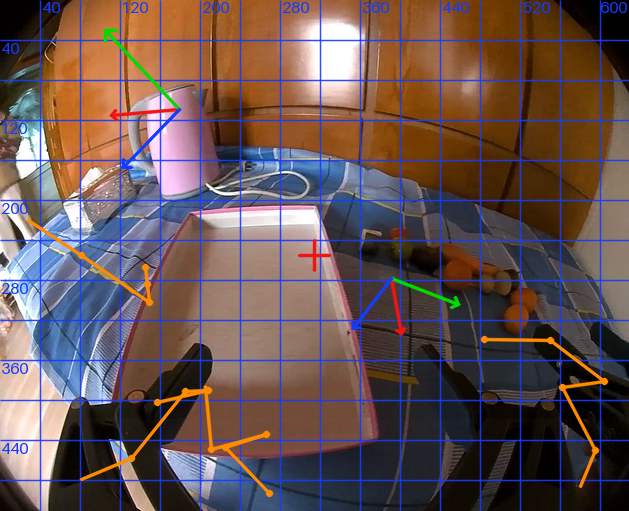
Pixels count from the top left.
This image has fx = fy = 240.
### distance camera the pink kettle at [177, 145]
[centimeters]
36.5

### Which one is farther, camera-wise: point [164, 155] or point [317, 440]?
point [164, 155]

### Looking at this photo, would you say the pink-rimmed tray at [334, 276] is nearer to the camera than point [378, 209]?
yes

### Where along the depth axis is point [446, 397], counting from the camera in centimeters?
7.1

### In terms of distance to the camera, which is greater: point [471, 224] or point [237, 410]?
point [471, 224]

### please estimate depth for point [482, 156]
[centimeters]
41.4

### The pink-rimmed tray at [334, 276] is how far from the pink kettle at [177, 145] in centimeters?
40.1

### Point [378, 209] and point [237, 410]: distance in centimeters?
36.3

